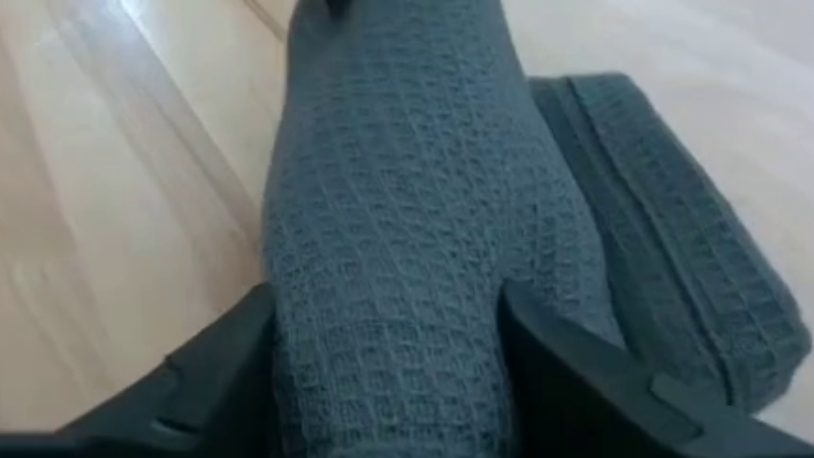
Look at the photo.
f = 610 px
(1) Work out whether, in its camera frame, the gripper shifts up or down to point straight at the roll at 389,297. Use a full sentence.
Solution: In my own camera frame, to point at the roll at 389,297 I have to go up.
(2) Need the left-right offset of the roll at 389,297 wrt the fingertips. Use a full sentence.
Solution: Measured sideways from the fingers, the position of the roll at 389,297 is 3 millimetres left.
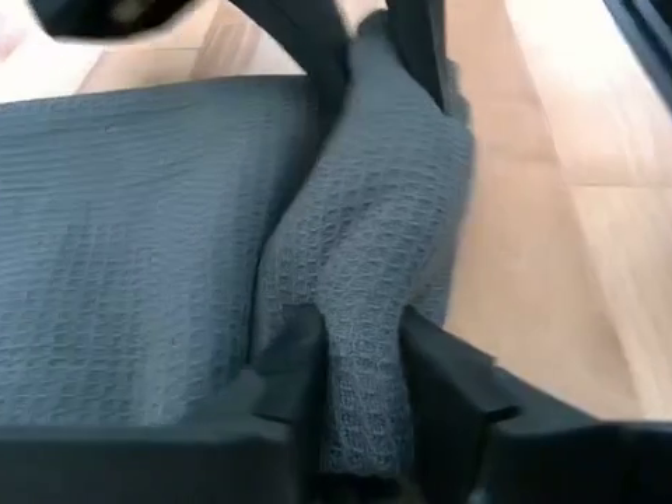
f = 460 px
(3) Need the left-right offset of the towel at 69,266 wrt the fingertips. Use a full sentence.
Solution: Measured sideways from the fingers, the position of the towel at 69,266 is 80 millimetres left.
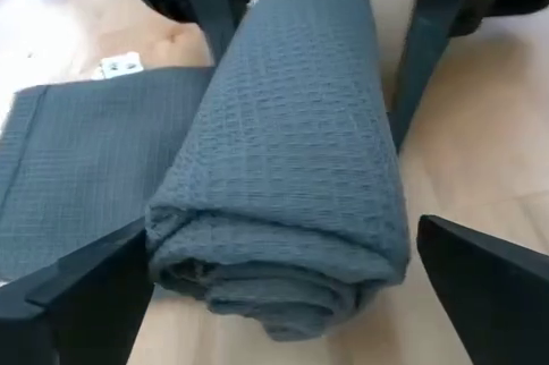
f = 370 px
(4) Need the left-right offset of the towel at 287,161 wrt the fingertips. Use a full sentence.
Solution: Measured sideways from the fingers, the position of the towel at 287,161 is 3 millimetres left.
